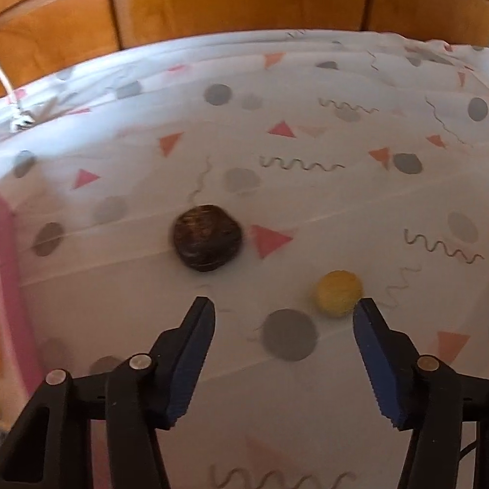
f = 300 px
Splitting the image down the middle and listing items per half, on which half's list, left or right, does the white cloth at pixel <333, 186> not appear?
Left
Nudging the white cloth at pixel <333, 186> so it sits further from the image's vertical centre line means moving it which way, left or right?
Right
